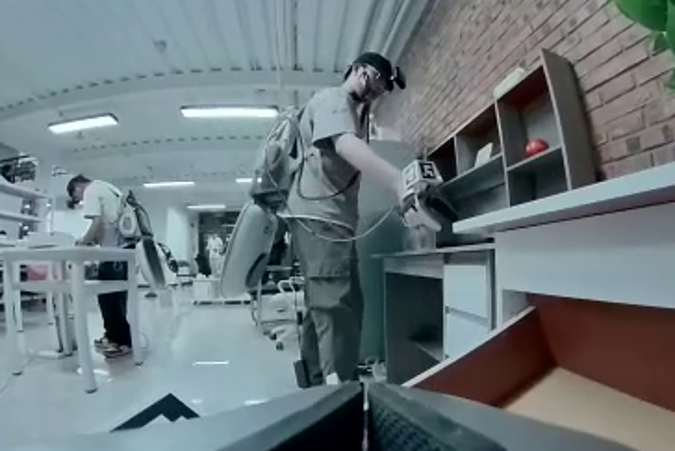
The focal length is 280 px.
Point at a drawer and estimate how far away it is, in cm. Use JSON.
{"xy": [466, 283], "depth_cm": 68.8}
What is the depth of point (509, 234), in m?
0.344
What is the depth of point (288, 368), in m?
1.769
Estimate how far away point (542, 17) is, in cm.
76.8
